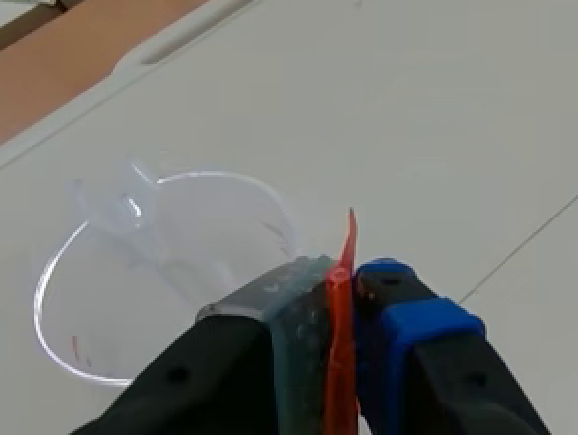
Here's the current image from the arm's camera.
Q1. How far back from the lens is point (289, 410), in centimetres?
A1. 11.0

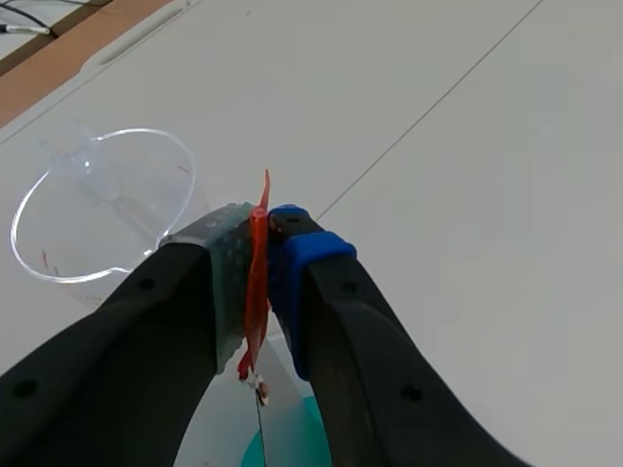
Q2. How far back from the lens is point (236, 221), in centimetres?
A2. 11.8

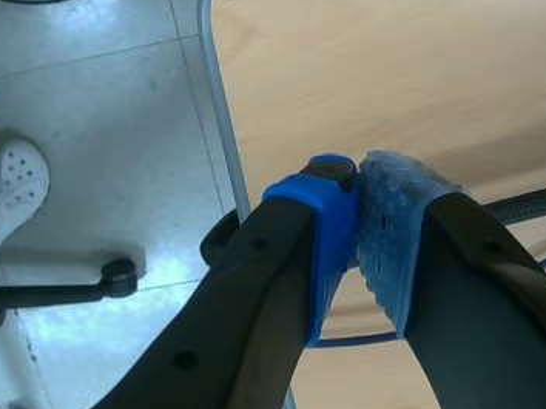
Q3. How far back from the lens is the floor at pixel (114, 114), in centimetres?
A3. 113.5

